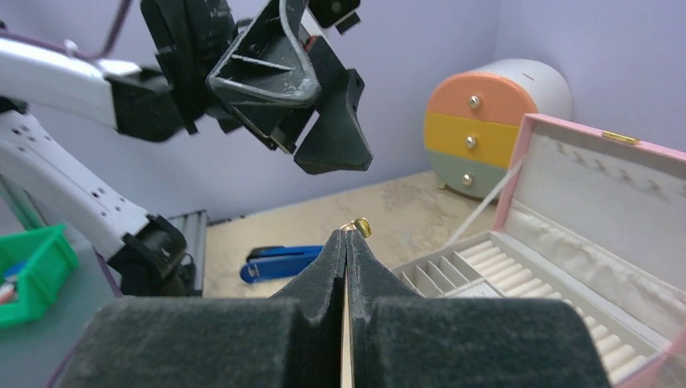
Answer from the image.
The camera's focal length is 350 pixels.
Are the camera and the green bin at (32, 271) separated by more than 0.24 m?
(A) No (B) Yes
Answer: B
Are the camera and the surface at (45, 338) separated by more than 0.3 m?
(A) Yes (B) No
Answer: A
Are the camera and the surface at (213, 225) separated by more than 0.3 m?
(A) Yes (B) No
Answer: A
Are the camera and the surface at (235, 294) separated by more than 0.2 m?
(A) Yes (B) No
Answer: A
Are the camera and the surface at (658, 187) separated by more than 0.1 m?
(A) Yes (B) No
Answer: A
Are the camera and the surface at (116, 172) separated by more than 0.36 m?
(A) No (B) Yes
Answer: B
